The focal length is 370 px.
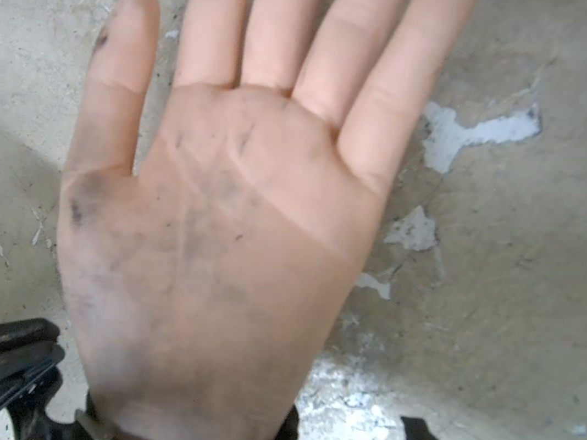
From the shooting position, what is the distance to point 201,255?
0.092 m

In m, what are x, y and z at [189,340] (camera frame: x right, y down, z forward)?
(-0.027, 0.029, 0.090)

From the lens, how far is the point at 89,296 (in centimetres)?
9.0

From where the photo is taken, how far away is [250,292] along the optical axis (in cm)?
9.2

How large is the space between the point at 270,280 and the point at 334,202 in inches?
0.95

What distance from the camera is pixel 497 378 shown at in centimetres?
13.3

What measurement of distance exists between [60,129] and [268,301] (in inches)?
4.89

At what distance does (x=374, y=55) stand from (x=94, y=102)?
0.077 metres

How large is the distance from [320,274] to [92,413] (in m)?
0.073

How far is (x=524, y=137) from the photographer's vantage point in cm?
13.1

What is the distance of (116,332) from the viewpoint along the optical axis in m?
0.089

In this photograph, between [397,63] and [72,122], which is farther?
[72,122]

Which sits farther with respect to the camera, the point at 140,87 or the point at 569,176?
the point at 569,176

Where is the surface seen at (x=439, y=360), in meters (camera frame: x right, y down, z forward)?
(0.048, 0.045, 0.135)

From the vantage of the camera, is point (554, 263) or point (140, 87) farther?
point (554, 263)

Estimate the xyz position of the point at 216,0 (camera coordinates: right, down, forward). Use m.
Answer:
(-0.023, -0.058, 0.106)

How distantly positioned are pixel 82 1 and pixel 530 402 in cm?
21.6

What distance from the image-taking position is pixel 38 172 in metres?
0.150

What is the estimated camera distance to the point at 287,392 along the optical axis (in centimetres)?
9.5

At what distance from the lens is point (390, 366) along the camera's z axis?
136mm

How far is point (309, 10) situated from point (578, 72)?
0.083 meters
